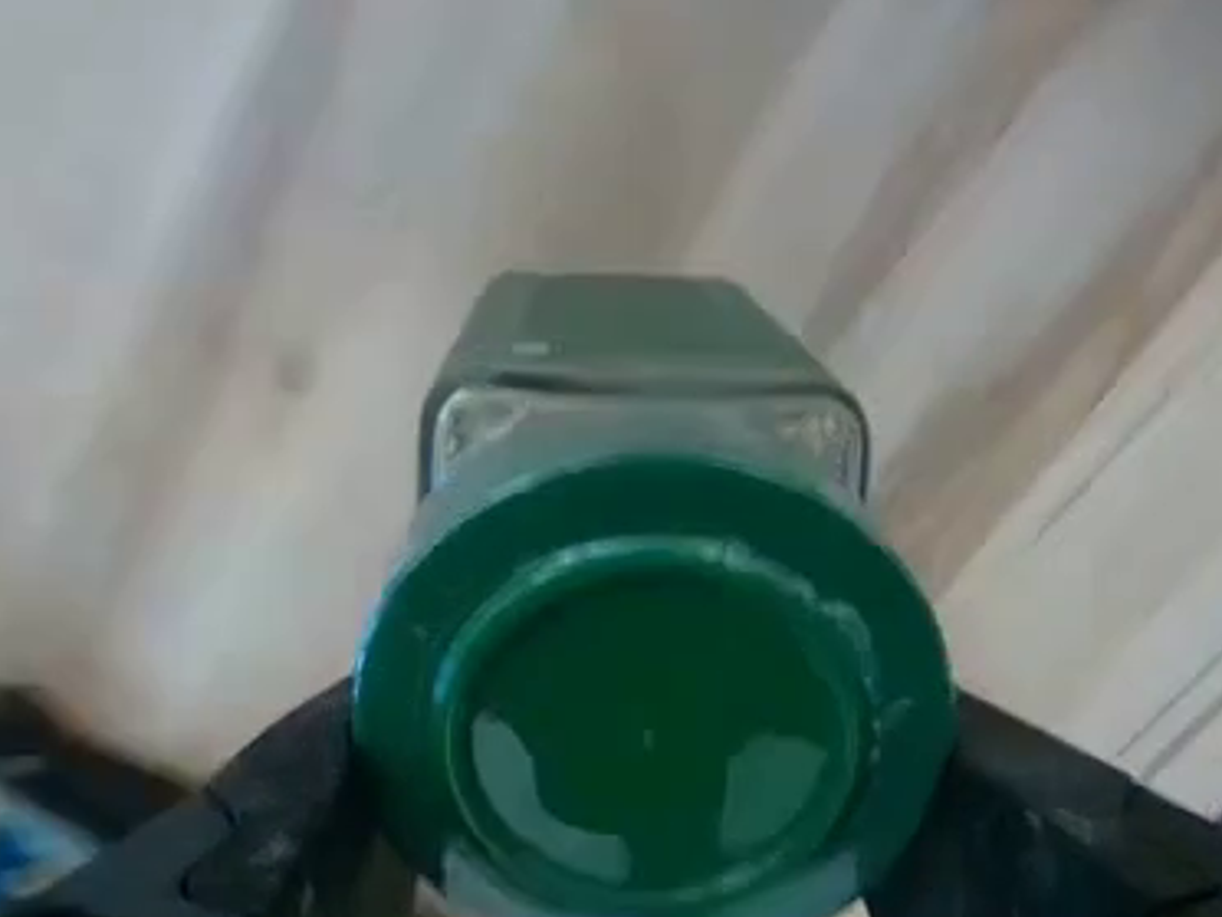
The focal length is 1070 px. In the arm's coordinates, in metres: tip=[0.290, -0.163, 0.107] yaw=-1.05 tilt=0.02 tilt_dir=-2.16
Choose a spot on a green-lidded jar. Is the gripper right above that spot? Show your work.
Green-lidded jar: pixel (655, 724)
Where the gripper would land: (618, 699)
Gap right in the picture: about -0.001 m
Gap up in the picture: about 0.017 m, ignoring height (the point only appears below the landing spot because of the viewpoint)
Picture right, in the arm's axes = (cos(yaw), sin(yaw)) = (cos(-1.05), sin(-1.05)) = (0.498, -0.867)
Picture up, in the arm's axes = (-sin(yaw), cos(yaw)) = (0.867, 0.498)
Move = gap right * picture right + gap up * picture up = -0.001 * (0.498, -0.867) + 0.017 * (0.867, 0.498) = (0.014, 0.009) m
Target = tip + move = (0.290, -0.163) + (0.014, 0.009) = (0.304, -0.154) m
Length of the move = sqrt(0.014^2 + 0.009^2) = 0.017 m
Lined up (within 0.02 m)? 0.017 < 0.02, so yes
